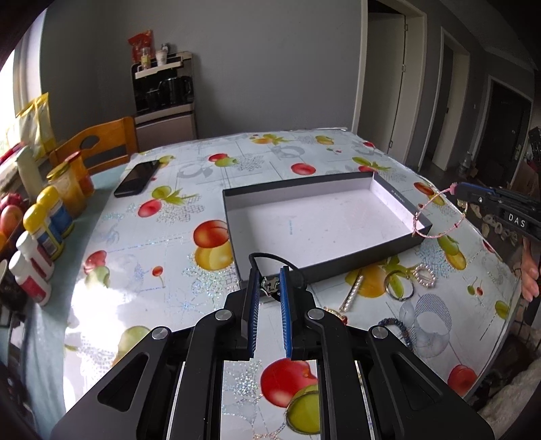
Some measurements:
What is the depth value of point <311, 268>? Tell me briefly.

In this image, the depth of point <311, 268> is roughly 0.212 meters.

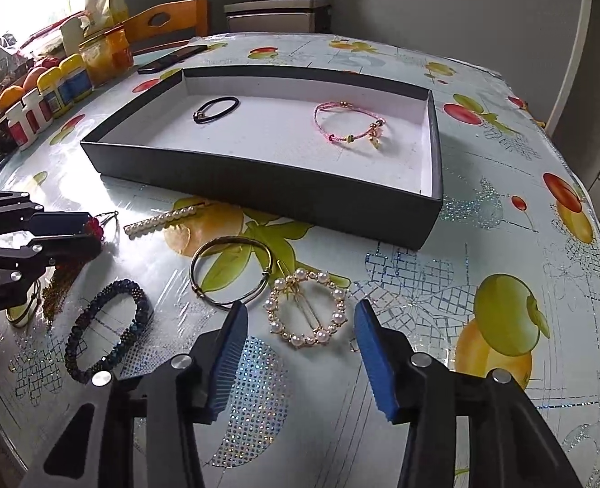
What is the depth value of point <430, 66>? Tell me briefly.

In this image, the depth of point <430, 66> is roughly 0.397 meters.

